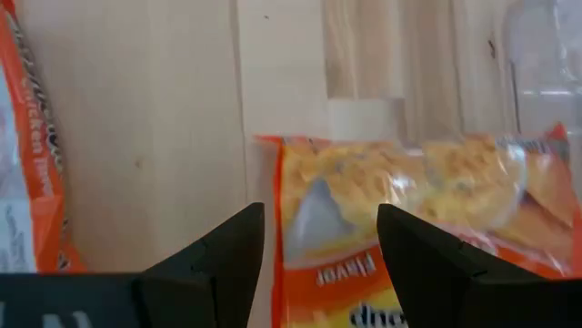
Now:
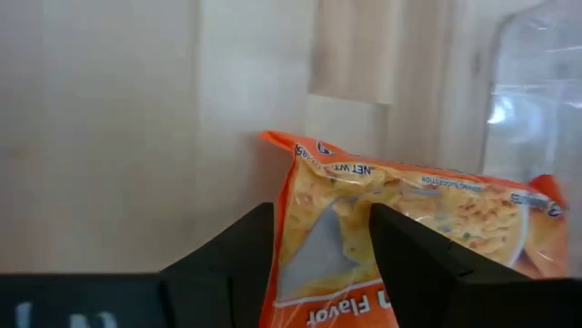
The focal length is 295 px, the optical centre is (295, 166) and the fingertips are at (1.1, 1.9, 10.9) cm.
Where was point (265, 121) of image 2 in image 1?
[292, 126]
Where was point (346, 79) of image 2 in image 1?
[359, 82]
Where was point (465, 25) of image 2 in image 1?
[470, 22]
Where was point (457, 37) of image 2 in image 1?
[462, 33]
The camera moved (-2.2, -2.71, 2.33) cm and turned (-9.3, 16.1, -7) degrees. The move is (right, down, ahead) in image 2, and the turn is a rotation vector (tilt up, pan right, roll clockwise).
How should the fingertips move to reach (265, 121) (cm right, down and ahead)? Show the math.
In image 1: (292, 126)
Lens distortion: small
Without the rotation = (292, 126) rotated by (9.3, -16.1, 7) degrees = (213, 67)
Disparity in y = 67 - 121 = -54 px
Pixels from centre = 67 - 166 = -99 px
Depth = (focal length * move down - pixels from centre * move ahead) / disparity = (295 * (-2.71) - (-99) * 2.33) / (-54) = (-799.45 - (-230.67)) / (-54) = -568.78 / (-54) = 10.5 cm
Right of the camera = (x - centre x) * depth / focal length = (265 - 295) * 10.5 / 295 = -1.1 cm
Down from the camera = (y - centre y) * depth / focal length = (121 - 166) * 10.5 / 295 = -1.6 cm
Offset = (right, down, depth) - fingertips = (-1.1, -1.6, 10.5) - (1.1, 1.9, 10.9) = (-2.2, -3.5, -0.4) cm
Is that point where the fingertips would close? no
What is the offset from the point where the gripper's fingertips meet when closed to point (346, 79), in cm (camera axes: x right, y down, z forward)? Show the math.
In image 1: (359, 82)
Lens distortion: small
Without the rotation = (359, 82) rotated by (9.3, -16.1, 7) degrees = (289, 34)
Disparity in x = 289 - 346 = -57 px
Pixels from centre = 289 - 295 = -6 px
Depth = (focal length * move right - pixels from centre * move ahead) / disparity = (295 * (-2.2) - (-6) * 2.33) / (-57) = (-649 - (-13.98)) / (-57) = -635.02 / (-57) = 11.1 cm
Right of the camera = (x - centre x) * depth / focal length = (346 - 295) * 11.1 / 295 = 1.9 cm
Down from the camera = (y - centre y) * depth / focal length = (79 - 166) * 11.1 / 295 = -3.3 cm
Offset = (right, down, depth) - fingertips = (1.9, -3.3, 11.1) - (1.1, 1.9, 10.9) = (0.8, -5.2, 0.2) cm
Is that point where the fingertips would close? no
